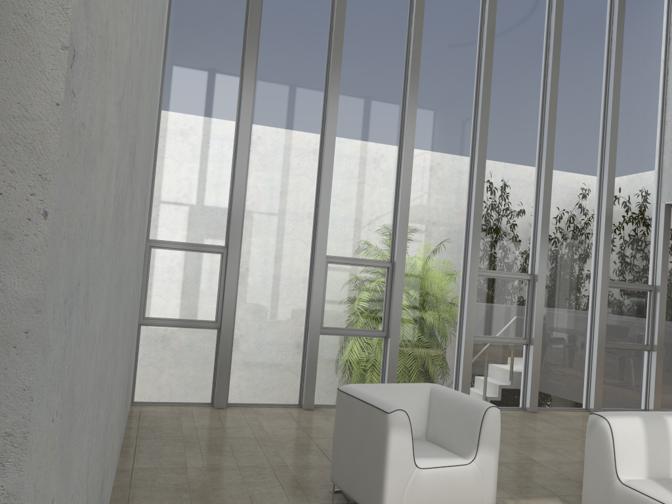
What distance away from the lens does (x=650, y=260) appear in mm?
7545

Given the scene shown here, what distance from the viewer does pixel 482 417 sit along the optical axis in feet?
11.5

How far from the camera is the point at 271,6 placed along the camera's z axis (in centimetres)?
617

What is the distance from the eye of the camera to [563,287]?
7156mm

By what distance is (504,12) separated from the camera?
22.9 ft

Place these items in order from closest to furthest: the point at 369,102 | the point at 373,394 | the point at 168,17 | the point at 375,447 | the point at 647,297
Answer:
the point at 375,447 → the point at 373,394 → the point at 168,17 → the point at 369,102 → the point at 647,297

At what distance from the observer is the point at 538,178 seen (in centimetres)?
707

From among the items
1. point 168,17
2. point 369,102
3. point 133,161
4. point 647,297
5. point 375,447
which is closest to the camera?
point 133,161

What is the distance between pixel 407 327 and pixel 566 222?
2.45 m

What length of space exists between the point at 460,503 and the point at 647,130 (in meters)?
6.15

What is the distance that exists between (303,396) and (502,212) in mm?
3161

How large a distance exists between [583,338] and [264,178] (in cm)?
440

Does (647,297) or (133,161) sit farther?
(647,297)

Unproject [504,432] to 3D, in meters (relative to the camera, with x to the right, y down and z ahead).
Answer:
(1.68, 1.79, 5.80)

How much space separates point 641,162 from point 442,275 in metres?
3.20

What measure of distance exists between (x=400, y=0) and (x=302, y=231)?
9.40 feet

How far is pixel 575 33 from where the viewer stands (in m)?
7.28

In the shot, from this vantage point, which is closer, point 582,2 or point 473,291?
point 473,291

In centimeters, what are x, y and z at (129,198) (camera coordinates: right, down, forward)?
(-94, -24, 264)

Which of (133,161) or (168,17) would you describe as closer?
(133,161)

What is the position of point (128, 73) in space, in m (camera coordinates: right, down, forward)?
(-0.71, -0.61, 1.99)

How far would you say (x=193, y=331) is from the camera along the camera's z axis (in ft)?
19.3

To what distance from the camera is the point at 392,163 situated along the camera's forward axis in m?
6.53
